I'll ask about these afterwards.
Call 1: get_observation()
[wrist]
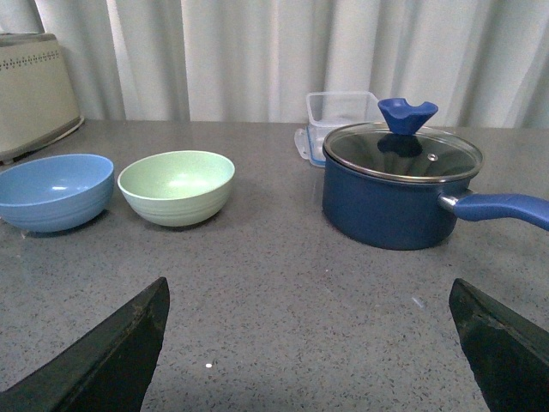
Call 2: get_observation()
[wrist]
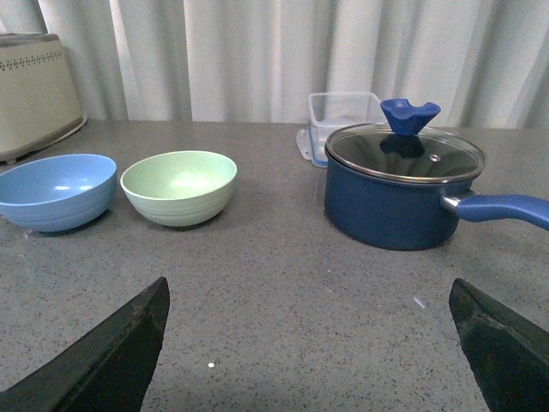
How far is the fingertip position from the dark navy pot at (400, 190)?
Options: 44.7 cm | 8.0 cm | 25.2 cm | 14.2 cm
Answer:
25.2 cm
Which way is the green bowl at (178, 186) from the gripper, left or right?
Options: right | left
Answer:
left
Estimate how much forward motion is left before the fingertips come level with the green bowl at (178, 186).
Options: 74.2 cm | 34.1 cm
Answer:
34.1 cm
